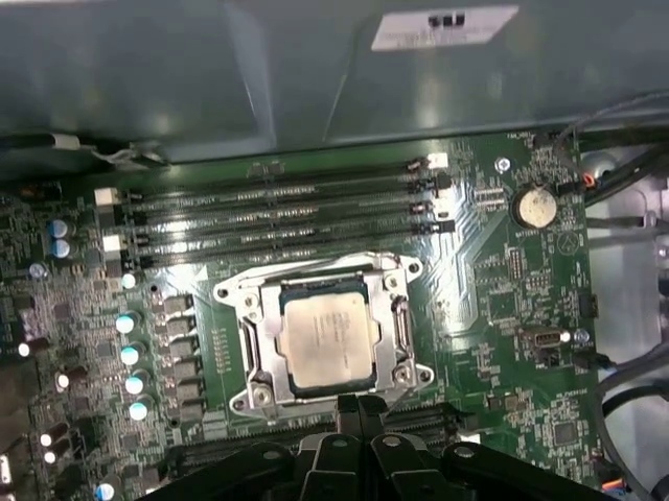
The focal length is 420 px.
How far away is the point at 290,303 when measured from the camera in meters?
0.196

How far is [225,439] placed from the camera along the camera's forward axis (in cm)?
20.2

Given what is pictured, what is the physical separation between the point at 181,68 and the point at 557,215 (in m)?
0.192

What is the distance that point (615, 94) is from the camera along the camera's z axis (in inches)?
6.71

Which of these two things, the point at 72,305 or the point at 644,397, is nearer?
the point at 72,305

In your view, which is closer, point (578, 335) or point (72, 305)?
point (72, 305)

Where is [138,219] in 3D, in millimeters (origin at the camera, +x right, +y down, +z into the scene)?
(-88, -16, 187)

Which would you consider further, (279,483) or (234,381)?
(234,381)

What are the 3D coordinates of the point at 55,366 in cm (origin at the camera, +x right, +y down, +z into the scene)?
(-13.0, 5.3, 19.3)

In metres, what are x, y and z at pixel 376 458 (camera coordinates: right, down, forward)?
(0.011, 0.052, 0.105)

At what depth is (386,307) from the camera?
0.202 meters

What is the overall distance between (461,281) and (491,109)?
0.277 feet

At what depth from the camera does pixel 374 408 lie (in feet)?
0.476

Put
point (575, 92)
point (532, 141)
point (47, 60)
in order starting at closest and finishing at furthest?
point (47, 60) < point (575, 92) < point (532, 141)

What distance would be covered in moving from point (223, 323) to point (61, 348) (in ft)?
0.250

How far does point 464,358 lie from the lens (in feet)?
0.702

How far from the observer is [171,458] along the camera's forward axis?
0.639 ft

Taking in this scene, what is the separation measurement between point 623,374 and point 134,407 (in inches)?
8.99

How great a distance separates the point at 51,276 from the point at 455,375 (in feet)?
0.665

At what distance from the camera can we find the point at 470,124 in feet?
0.645

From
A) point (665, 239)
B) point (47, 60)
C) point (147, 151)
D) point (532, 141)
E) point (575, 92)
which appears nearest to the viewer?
point (47, 60)

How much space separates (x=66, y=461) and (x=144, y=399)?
1.87 inches

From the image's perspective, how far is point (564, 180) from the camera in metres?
0.215
